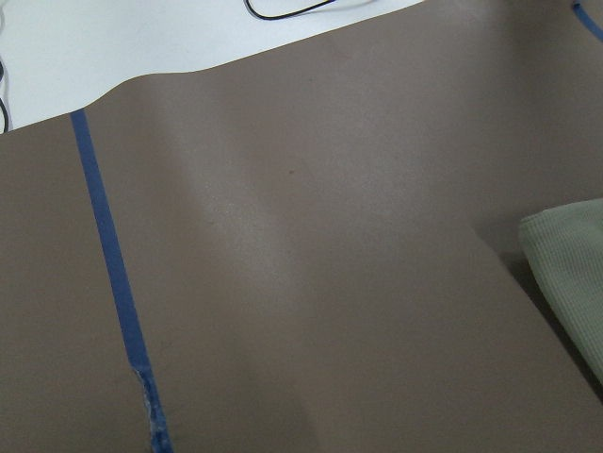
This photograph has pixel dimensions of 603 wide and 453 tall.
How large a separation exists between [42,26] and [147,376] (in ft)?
1.646

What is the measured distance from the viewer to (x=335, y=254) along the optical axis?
260mm

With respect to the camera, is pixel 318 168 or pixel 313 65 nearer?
pixel 318 168

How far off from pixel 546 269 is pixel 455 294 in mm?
56

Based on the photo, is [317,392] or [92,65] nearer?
[317,392]

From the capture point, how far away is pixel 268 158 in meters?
0.296

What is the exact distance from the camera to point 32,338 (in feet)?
0.788

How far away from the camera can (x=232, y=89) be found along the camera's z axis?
0.328 meters

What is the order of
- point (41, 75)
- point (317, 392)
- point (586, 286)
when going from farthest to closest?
point (41, 75)
point (586, 286)
point (317, 392)

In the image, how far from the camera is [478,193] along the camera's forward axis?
27.8 cm

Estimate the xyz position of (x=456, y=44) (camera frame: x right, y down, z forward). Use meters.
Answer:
(0.122, -0.146, 0.347)

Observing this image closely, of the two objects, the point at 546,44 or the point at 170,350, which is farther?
the point at 546,44

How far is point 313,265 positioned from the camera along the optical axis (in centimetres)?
25.7

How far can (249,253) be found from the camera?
262 mm

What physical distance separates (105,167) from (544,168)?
291 millimetres

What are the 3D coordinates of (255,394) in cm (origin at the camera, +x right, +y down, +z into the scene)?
(-2.4, 8.4, 22.3)

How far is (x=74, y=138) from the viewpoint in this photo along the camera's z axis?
30.9 cm

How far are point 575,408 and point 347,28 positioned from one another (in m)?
0.306

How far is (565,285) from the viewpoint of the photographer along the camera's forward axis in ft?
0.806

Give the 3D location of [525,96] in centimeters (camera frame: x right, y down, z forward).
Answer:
(16.2, -9.6, 31.8)

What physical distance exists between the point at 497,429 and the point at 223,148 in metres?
0.231

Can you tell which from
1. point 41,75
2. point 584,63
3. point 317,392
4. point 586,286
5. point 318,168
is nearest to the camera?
point 317,392

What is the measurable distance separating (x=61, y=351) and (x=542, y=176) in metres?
0.306
